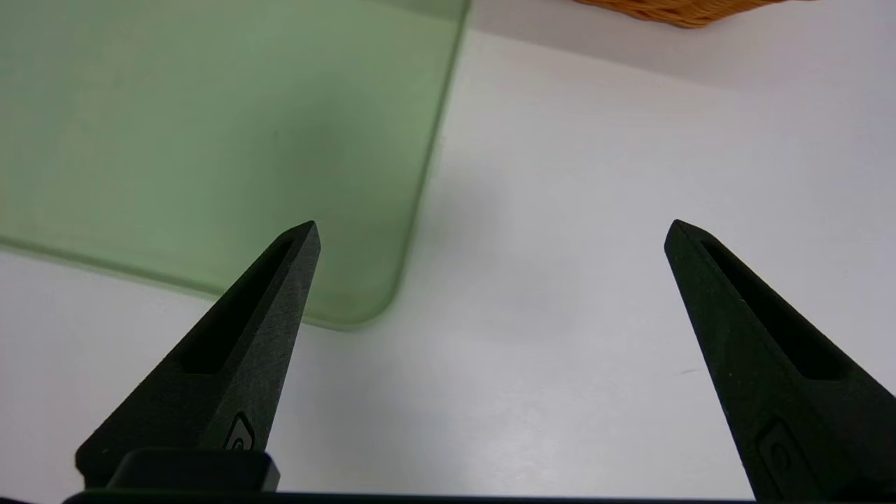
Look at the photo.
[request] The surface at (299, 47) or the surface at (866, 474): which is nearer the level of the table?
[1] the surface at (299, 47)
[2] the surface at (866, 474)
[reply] 1
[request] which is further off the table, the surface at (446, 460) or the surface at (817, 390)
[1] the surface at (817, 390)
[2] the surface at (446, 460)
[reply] 1
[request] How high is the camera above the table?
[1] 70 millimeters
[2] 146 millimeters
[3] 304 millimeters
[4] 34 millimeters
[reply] 3
